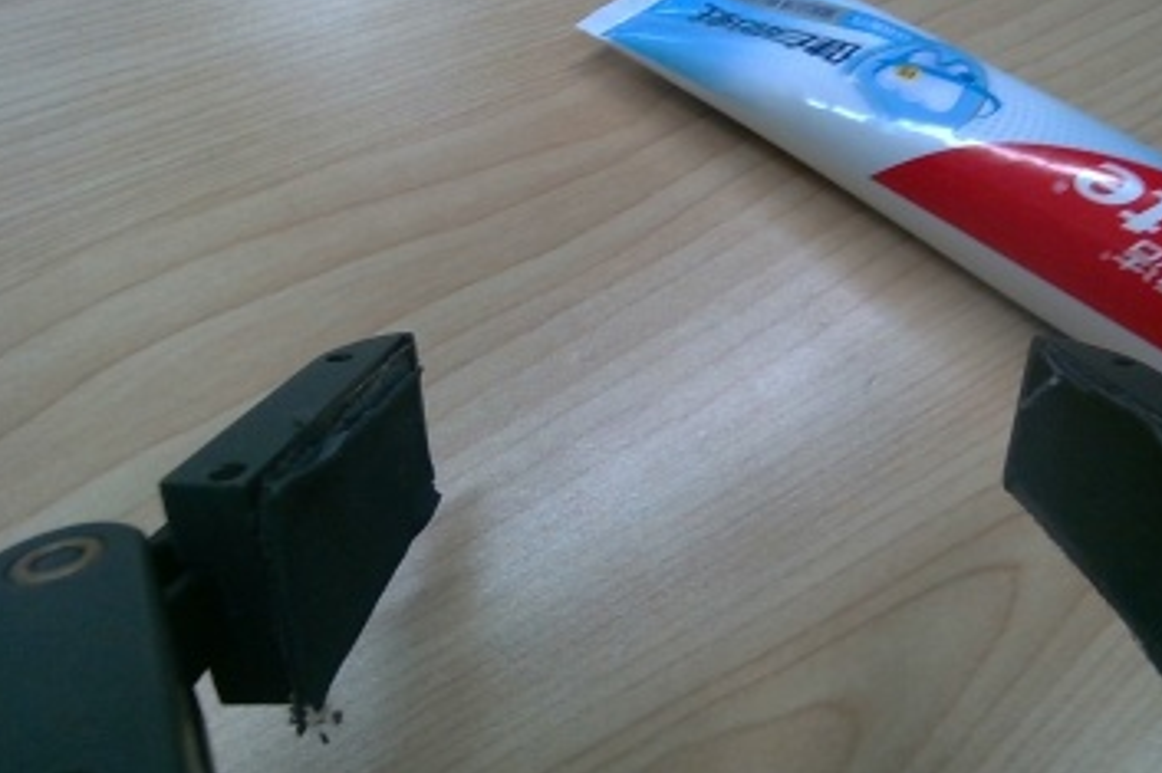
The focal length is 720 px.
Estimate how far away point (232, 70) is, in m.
0.16
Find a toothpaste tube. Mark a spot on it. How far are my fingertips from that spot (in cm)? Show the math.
Where the fingertips would meet: at (738, 394), depth ≈ 11.2 cm
Toothpaste tube: at (1114, 241), depth ≈ 12.9 cm
Forward = object depth - fingertip depth = 12.9 - 11.2 = 1.7 cm
Right of the fingertips ≈ 7.0 cm
Down from the fingertips ≈ -2.7 cm
Distance = √(forward² + right² + down²) = √(1.7² + 7.0² + (-2.7)²) = 7.7 cm
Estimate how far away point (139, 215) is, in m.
0.14
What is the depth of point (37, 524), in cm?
11.3
